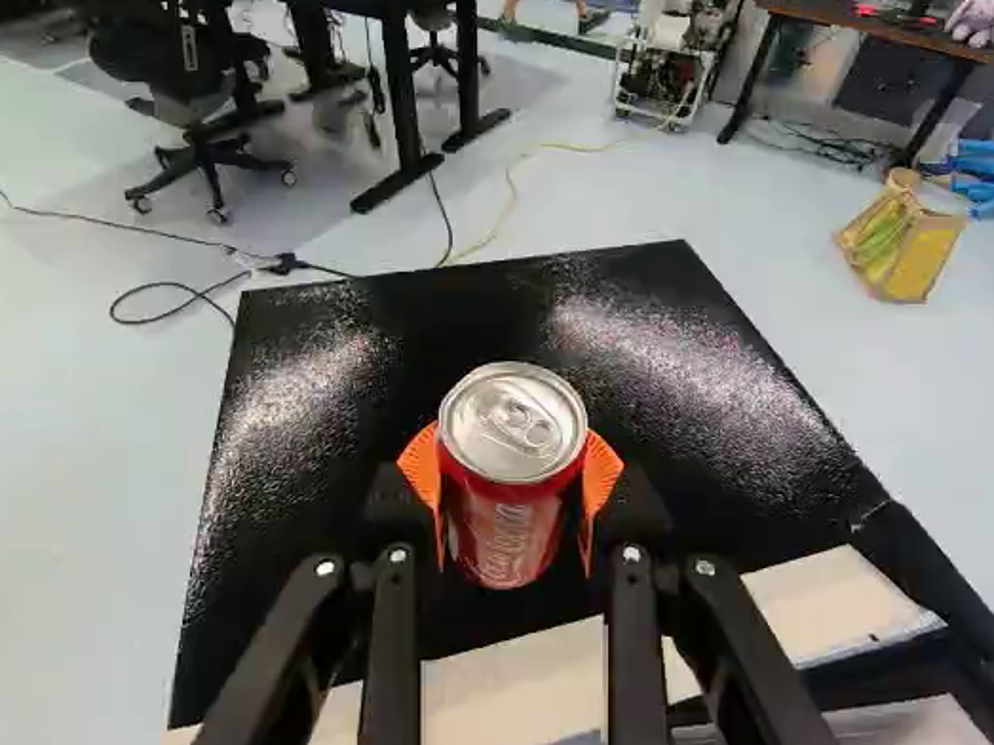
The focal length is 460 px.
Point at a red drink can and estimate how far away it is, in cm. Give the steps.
Pixel: (514, 419)
Endpoints: (449, 476), (574, 476)
Apparent size = 574 − 449 = 125 px
Actual size ≈ 4.5 cm
Depth = focal length × actual size ÷ apparent size = 460 × 4.5 ÷ 125 = 16.6 cm
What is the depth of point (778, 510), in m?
0.318
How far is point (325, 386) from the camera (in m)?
0.370
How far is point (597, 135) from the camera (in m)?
2.528
